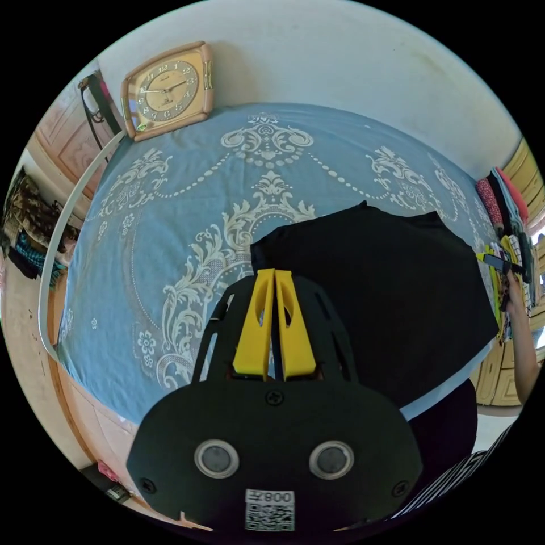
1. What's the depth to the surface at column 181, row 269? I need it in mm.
279 millimetres
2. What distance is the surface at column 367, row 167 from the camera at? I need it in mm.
370 millimetres
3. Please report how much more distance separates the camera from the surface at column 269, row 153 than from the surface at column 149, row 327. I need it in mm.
126 millimetres
